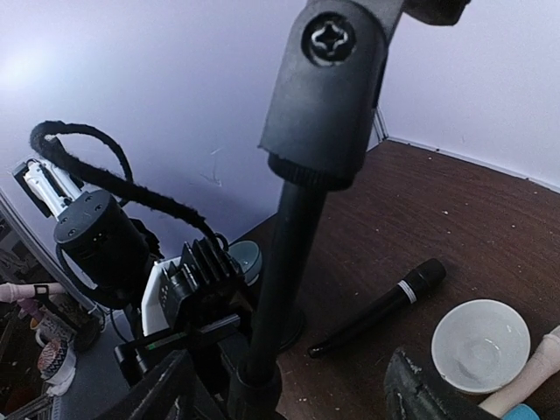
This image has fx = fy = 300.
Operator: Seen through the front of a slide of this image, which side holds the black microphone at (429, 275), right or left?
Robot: right
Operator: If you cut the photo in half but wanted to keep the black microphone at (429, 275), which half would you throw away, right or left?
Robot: left
